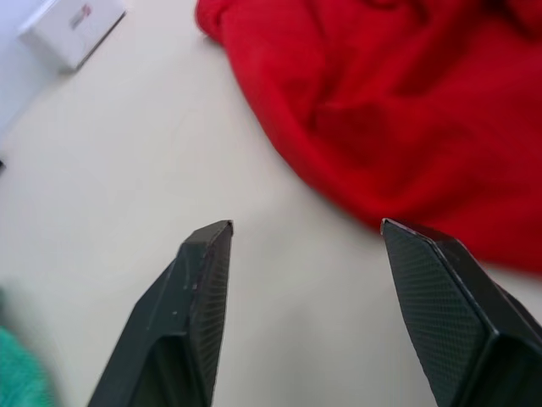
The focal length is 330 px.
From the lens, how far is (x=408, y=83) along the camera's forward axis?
134 millimetres

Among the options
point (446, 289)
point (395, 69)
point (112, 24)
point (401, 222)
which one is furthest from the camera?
point (112, 24)

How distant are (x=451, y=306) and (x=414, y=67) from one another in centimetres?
10.6

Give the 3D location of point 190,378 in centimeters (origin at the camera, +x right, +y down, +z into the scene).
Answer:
(-1.5, 3.2, 6.1)

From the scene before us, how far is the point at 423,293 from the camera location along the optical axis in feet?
0.236

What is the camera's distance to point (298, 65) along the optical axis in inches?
6.40

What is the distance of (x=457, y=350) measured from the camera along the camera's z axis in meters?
0.061

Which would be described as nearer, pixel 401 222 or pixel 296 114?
pixel 401 222

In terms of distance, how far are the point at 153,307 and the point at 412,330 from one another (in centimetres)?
5.9

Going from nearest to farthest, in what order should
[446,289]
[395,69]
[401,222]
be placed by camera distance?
[446,289] < [401,222] < [395,69]

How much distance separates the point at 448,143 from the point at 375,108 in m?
0.030

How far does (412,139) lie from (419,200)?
0.91 inches

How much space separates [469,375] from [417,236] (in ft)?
0.094

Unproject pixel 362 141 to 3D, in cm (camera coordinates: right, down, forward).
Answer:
(3.4, -2.4, 12.7)

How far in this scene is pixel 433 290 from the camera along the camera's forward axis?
0.225 ft

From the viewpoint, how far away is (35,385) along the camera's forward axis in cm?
14.6

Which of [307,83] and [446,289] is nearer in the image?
[446,289]

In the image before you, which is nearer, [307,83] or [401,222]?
[401,222]

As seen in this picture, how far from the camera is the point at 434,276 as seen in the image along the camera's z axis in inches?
2.67

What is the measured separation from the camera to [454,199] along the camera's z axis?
3.96 inches

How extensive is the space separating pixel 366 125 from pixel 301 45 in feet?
0.237

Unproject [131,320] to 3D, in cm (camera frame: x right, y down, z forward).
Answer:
(-2.5, 2.1, 6.0)

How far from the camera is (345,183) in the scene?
4.73 inches
